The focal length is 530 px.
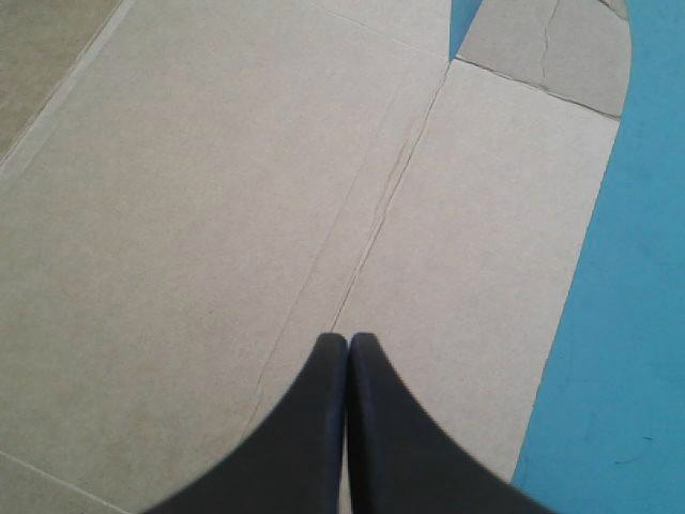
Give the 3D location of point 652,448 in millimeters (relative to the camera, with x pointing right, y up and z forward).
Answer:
(140, -97, 240)

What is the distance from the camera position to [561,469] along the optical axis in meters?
0.236

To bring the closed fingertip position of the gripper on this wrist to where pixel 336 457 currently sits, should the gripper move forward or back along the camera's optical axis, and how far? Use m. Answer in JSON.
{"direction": "back", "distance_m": 0.049}

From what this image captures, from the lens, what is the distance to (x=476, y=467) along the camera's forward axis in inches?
2.78

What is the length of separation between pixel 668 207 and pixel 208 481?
290 mm

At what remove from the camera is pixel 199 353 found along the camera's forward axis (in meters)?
0.245

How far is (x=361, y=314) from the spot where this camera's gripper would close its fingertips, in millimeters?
133

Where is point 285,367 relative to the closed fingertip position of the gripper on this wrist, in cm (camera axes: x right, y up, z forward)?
(-2.7, -3.0, 12.2)

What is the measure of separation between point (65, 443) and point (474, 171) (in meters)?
0.233

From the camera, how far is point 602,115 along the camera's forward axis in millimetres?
298

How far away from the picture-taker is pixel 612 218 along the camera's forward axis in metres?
0.277

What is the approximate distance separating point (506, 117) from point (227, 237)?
16.6cm

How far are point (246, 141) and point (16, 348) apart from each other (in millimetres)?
146

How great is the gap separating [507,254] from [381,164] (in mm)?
80

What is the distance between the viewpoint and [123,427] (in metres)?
0.233

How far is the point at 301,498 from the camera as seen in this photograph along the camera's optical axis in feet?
0.201

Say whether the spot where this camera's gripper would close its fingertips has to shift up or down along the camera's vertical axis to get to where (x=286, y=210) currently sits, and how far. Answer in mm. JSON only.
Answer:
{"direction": "up", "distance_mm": 43}

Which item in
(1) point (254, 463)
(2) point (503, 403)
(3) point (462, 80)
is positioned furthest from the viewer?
(3) point (462, 80)

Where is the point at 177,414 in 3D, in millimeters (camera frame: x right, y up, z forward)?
(-73, -81, 236)

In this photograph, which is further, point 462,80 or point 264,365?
point 462,80

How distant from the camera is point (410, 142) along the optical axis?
288mm

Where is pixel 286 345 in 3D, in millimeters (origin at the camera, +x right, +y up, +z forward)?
(-26, -53, 248)

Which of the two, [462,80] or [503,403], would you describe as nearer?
[503,403]

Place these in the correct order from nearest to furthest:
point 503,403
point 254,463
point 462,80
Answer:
point 254,463
point 503,403
point 462,80

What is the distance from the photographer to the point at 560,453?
0.238 metres

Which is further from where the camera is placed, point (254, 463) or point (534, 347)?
point (534, 347)
